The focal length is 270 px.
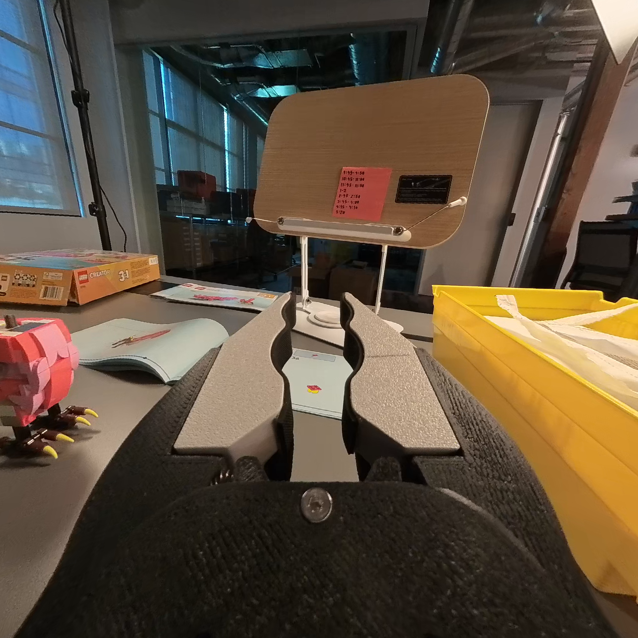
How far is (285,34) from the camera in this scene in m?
2.327

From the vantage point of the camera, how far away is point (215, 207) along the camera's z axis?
4109 mm

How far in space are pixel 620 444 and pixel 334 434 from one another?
0.540 feet

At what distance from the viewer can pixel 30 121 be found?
95.93 inches

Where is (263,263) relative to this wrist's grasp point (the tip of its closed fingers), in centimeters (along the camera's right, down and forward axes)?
(-88.7, -86.9, 411.6)

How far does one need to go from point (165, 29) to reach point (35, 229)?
2234mm

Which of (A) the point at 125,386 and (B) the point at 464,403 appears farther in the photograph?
(A) the point at 125,386

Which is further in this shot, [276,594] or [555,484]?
[555,484]

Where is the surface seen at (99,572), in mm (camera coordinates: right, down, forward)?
(-36, 42, 44)

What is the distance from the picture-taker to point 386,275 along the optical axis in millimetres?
4241

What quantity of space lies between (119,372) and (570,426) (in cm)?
37.1

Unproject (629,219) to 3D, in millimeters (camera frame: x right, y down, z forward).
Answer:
(2015, -645, 1735)

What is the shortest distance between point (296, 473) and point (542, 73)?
4551 millimetres

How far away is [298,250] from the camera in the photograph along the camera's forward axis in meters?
4.926

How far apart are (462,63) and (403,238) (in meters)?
3.635

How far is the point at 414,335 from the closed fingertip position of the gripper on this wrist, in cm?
35.0

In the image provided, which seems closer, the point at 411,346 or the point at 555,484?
the point at 411,346

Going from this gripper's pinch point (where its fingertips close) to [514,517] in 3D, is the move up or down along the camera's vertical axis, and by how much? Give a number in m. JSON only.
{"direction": "down", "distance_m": 0.052}

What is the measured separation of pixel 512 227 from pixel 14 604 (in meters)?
4.373

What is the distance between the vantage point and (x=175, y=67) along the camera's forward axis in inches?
146.92

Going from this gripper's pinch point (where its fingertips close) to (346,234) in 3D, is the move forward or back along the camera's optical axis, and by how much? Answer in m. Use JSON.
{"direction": "forward", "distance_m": 0.247}

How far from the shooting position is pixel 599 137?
2004 millimetres

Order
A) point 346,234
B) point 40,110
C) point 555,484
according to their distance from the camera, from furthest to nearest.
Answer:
point 40,110 > point 346,234 > point 555,484

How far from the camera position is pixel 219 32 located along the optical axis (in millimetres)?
2407

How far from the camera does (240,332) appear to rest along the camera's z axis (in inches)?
4.07

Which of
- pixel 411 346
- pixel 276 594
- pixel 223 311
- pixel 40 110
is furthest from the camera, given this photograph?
pixel 40 110

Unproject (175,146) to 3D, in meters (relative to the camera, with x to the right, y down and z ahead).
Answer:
(-2.130, -2.571, 3.986)
